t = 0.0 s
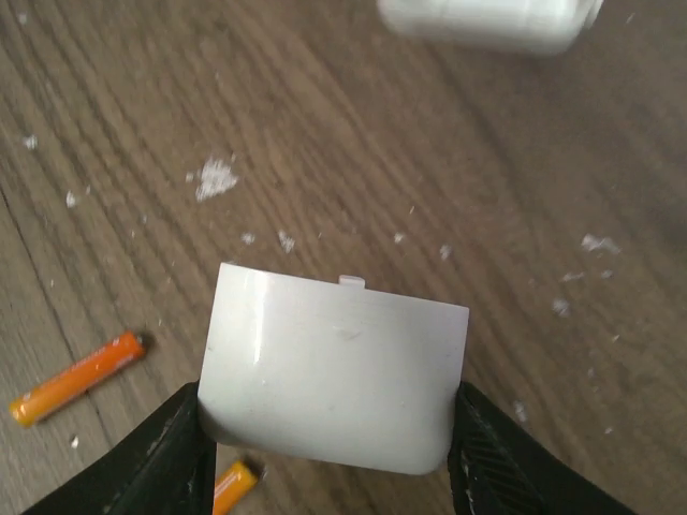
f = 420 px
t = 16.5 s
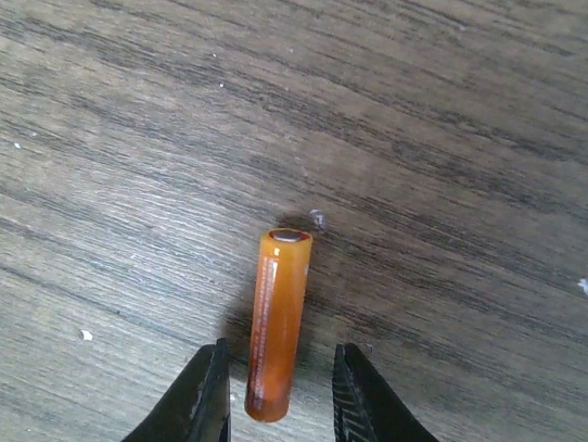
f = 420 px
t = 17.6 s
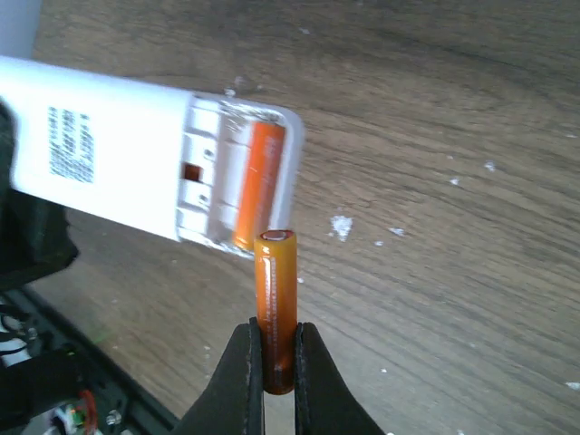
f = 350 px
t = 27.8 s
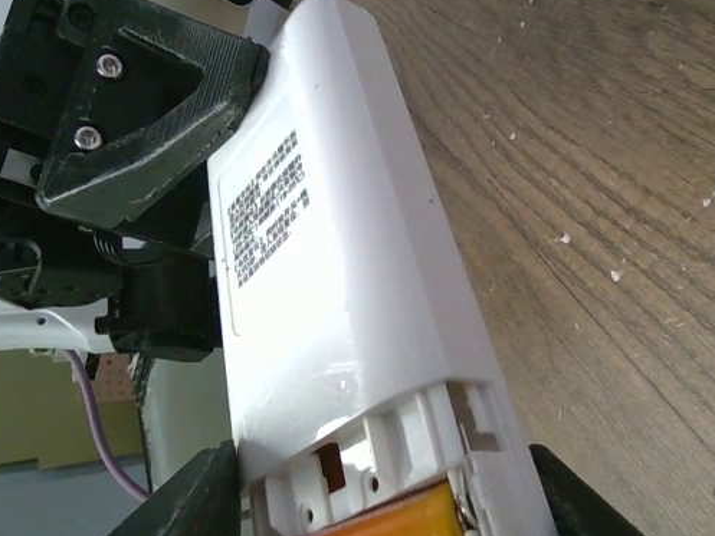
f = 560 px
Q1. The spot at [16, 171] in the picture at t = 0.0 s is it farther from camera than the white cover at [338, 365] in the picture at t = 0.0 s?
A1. Yep.

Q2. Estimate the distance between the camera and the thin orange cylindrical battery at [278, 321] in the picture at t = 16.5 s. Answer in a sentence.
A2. Relative to the camera, the thin orange cylindrical battery at [278, 321] in the picture at t = 16.5 s sits at a depth of 87 millimetres.

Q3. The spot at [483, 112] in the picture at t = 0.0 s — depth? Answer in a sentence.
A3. From where the picture was taken, the spot at [483, 112] in the picture at t = 0.0 s is about 235 millimetres away.

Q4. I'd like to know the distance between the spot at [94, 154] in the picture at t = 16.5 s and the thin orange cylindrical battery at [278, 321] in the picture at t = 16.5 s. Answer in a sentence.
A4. The distance from the spot at [94, 154] in the picture at t = 16.5 s to the thin orange cylindrical battery at [278, 321] in the picture at t = 16.5 s is 54 millimetres.

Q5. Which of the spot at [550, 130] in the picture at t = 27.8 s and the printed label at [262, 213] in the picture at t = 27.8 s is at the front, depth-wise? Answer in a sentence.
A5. When the spot at [550, 130] in the picture at t = 27.8 s and the printed label at [262, 213] in the picture at t = 27.8 s are compared by distance to the camera, the closer is the printed label at [262, 213] in the picture at t = 27.8 s.

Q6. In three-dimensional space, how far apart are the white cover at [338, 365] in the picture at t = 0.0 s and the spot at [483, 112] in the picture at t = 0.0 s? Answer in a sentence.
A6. The distance from the white cover at [338, 365] in the picture at t = 0.0 s to the spot at [483, 112] in the picture at t = 0.0 s is 199 millimetres.

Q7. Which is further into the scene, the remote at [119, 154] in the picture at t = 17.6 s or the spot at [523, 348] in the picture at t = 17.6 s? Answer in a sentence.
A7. From the camera's viewpoint, the farther of the remote at [119, 154] in the picture at t = 17.6 s and the spot at [523, 348] in the picture at t = 17.6 s is the spot at [523, 348] in the picture at t = 17.6 s.

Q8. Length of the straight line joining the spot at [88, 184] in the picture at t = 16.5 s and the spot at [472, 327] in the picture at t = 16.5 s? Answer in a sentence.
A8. The Euclidean distance from the spot at [88, 184] in the picture at t = 16.5 s to the spot at [472, 327] in the picture at t = 16.5 s measures 90 millimetres.

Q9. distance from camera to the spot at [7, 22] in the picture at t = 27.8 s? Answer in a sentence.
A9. The distance between the lens and the spot at [7, 22] in the picture at t = 27.8 s is 166 millimetres.

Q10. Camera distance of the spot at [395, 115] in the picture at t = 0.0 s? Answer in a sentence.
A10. The estimated depth of the spot at [395, 115] in the picture at t = 0.0 s from the camera is 222 millimetres.

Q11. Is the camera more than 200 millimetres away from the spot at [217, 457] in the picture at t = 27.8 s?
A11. Nope.

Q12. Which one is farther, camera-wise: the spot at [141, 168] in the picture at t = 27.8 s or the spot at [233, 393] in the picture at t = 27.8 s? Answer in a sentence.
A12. Of the spot at [141, 168] in the picture at t = 27.8 s and the spot at [233, 393] in the picture at t = 27.8 s, the one with the larger depth is the spot at [141, 168] in the picture at t = 27.8 s.

